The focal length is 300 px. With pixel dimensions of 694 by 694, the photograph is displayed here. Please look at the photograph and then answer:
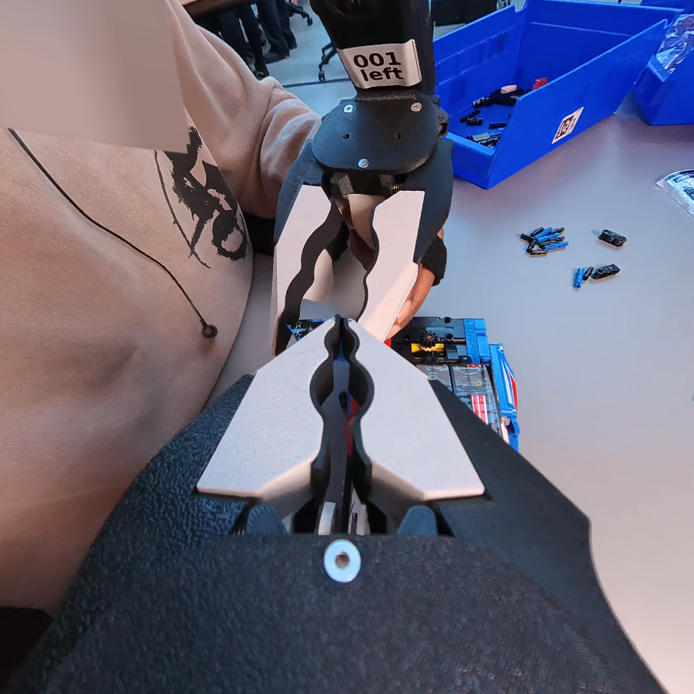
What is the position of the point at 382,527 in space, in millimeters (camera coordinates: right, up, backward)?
(23, -117, -197)

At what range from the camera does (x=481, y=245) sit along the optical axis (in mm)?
346

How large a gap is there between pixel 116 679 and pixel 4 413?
199mm

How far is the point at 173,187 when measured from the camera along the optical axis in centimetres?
26.1

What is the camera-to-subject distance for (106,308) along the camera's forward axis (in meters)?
0.21

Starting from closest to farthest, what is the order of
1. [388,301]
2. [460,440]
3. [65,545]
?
[460,440]
[388,301]
[65,545]

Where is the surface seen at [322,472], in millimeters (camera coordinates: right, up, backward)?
(-6, -30, -72)

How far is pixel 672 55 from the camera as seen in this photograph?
17.27 inches

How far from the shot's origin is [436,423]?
0.08 metres

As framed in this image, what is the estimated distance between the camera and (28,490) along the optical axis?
17.4 centimetres

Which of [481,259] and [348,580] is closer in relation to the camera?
[348,580]

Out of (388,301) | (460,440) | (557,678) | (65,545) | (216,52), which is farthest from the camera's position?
(216,52)

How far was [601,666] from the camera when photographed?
4.0 centimetres

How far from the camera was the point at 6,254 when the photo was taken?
0.16m

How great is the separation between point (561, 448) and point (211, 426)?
249mm

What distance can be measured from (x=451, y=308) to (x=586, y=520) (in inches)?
7.60

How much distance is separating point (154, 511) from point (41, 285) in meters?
0.19

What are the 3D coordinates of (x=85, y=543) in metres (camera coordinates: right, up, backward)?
(-0.188, -0.141, -0.216)

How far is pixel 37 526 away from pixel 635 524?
0.38 metres

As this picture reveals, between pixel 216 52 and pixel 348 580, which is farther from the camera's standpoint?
pixel 216 52

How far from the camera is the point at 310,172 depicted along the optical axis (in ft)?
0.60

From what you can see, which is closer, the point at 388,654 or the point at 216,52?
the point at 388,654

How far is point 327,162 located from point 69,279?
0.568ft
